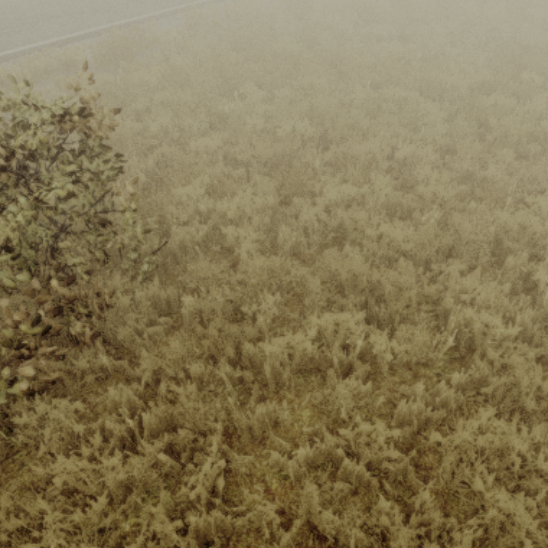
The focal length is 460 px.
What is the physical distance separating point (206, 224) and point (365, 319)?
2.66 metres

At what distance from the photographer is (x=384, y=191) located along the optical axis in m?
5.93

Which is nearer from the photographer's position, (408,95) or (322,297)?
(322,297)

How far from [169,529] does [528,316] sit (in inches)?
152

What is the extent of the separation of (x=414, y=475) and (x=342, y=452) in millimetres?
668

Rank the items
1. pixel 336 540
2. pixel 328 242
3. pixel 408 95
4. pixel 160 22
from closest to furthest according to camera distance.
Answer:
1. pixel 336 540
2. pixel 328 242
3. pixel 408 95
4. pixel 160 22

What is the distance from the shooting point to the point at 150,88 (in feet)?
32.6

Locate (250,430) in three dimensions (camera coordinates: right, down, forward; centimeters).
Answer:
(-20, 134, 382)

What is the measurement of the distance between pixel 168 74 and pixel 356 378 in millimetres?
8245

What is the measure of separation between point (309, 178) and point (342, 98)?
3.77 metres

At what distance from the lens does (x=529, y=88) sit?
903 centimetres

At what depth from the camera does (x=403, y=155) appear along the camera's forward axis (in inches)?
277

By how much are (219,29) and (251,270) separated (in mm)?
11926

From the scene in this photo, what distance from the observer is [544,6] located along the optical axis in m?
14.7

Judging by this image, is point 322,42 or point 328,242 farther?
point 322,42

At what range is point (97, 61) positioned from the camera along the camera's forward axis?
12.1 meters

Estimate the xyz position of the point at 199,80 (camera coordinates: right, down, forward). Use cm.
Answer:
(-161, -418, 1049)

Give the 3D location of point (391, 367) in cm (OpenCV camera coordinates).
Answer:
(116, 93, 448)

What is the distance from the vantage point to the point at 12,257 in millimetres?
3548

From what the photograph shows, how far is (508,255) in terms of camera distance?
5.65 m

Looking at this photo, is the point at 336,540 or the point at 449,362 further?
the point at 449,362

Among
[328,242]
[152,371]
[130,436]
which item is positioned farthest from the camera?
[328,242]

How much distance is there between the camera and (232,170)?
7117mm
